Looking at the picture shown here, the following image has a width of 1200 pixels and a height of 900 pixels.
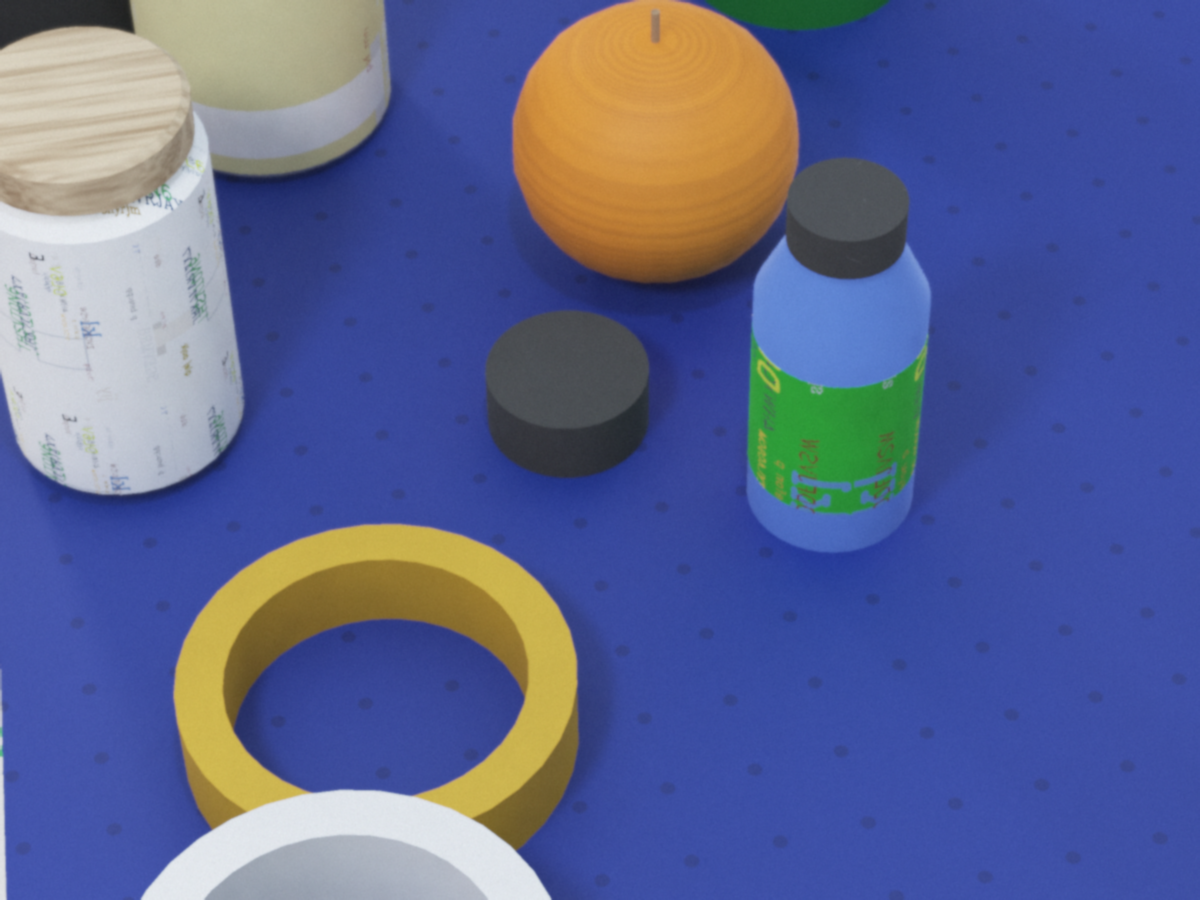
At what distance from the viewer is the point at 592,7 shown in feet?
3.206

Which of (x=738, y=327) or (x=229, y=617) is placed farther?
(x=738, y=327)

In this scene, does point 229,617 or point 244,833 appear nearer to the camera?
point 244,833

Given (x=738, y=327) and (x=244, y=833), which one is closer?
(x=244, y=833)

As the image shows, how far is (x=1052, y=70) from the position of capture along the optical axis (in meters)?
0.954

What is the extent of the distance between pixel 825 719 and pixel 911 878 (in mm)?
52

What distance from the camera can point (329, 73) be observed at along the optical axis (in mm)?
900

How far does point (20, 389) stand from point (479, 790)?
0.174 m

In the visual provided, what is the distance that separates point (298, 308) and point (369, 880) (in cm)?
22.2

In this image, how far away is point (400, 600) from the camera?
805 millimetres

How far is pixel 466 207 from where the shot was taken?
3.006ft

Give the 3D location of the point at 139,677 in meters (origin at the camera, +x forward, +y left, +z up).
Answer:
(0.799, 0.119, -0.059)

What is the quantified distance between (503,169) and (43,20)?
0.478ft

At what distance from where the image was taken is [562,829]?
0.765 m

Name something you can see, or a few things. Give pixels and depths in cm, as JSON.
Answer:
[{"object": "jar", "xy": [111, 265], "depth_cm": 77.2}]

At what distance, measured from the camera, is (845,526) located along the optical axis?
2.680 feet

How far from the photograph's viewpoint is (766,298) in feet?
2.550

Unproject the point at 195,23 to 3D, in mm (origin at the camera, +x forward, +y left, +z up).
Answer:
(880, 115, 121)
